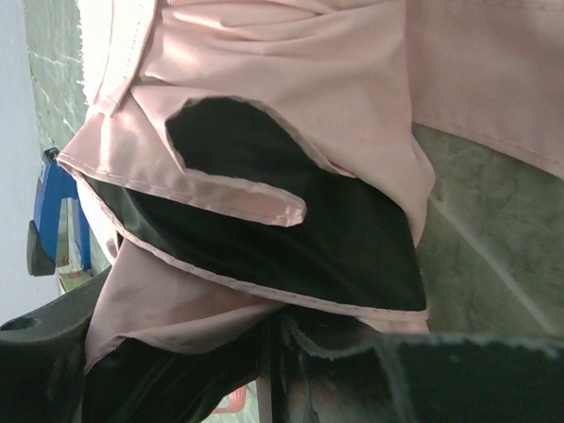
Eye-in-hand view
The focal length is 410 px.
distance from fingertips to the pink fabric at <516, 54>:
105 millimetres
